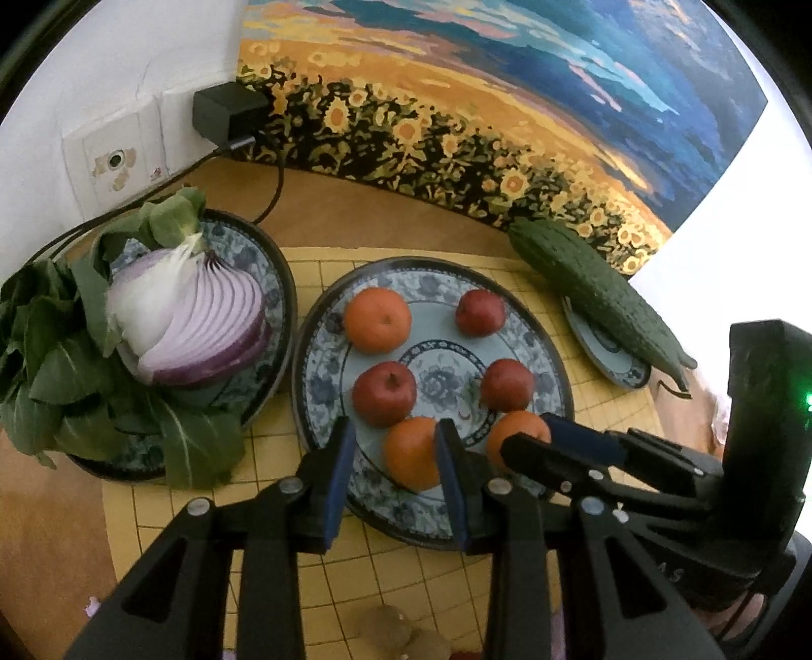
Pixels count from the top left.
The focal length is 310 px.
If you tore the picture into two strips with a vertical tear separating the red fruit at (384, 393) from the cucumber, which strip would the cucumber be on, the right or left strip?
Answer: right
In the picture, is moving to the cucumber from the centre a move towards or away from the right edge?
Answer: towards
Rotating the picture 90 degrees counterclockwise, which would sit farther right, the cucumber or the red fruit at (384, 393)?
Answer: the red fruit
Sweeping upward from the bottom border of the picture, would the red fruit at (384, 393) be reached before the cucumber?
Answer: yes
